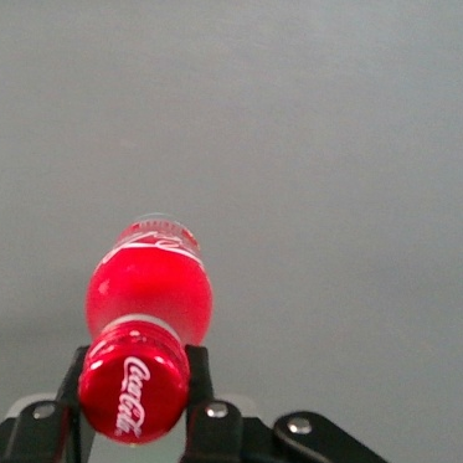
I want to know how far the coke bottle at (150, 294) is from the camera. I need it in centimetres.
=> Around 16.3 cm
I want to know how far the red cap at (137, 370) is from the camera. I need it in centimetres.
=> Around 11.6 cm
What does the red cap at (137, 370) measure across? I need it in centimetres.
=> Around 2.7 cm
